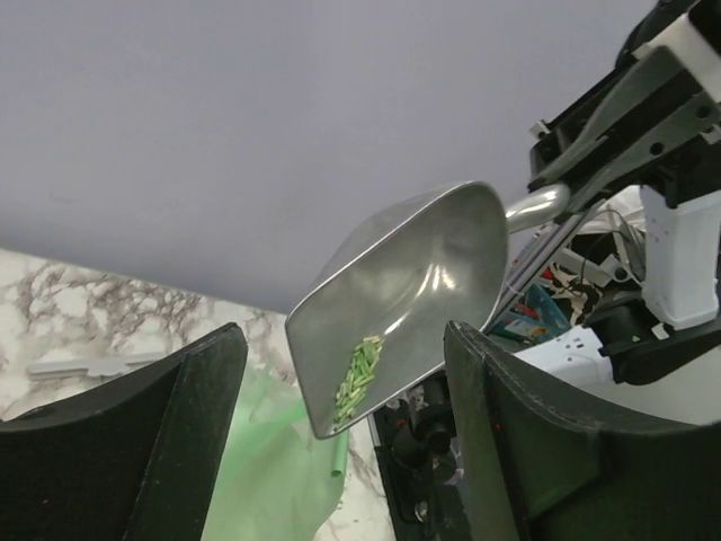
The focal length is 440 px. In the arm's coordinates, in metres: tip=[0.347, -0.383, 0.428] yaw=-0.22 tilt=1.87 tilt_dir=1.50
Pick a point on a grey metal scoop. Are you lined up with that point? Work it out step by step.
Grey metal scoop: at (421, 265)
Going straight down, the gripper lands at: (319, 371)
Gap right in the image ≈ 0.037 m
Gap up in the image ≈ 0.065 m
Image right, in the arm's axes = (cos(yaw), sin(yaw)) = (cos(-0.22), sin(-0.22)) = (0.976, -0.218)
Image up, in the arm's axes = (-sin(yaw), cos(yaw)) = (0.218, 0.976)
Move = gap right × image right + gap up × image up = 0.037 × (0.976, -0.218) + 0.065 × (0.218, 0.976) = (0.050, 0.055) m
New position = tip + move = (0.347, -0.383) + (0.050, 0.055) = (0.397, -0.328) m
Length of the move = √(0.050² + 0.055²) = 0.074 m
Lined up (within 0.02 m)? 0.074 ≥ 0.02, so no
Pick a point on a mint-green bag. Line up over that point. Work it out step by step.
Mint-green bag: at (282, 476)
Going straight down, the gripper lands at: (319, 371)
Gap right in the image ≈ 0.036 m, after correcting for the viewing angle (in raw pixels, the point is left of the landing spot)
Gap up in the image ≈ 0.068 m, after correcting for the viewing angle (in raw pixels, the point is below the landing spot)
Image right, in the arm's axes = (cos(yaw), sin(yaw)) = (cos(-0.22), sin(-0.22)) = (0.976, -0.218)
Image up, in the arm's axes = (-sin(yaw), cos(yaw)) = (0.218, 0.976)
Move = gap right × image right + gap up × image up = 0.036 × (0.976, -0.218) + 0.068 × (0.218, 0.976) = (0.050, 0.059) m
New position = tip + move = (0.347, -0.383) + (0.050, 0.059) = (0.397, -0.324) m
Length of the move = √(0.050² + 0.059²) = 0.077 m
Lined up to begin with (within 0.02 m)? 0.077 ≥ 0.02, so no
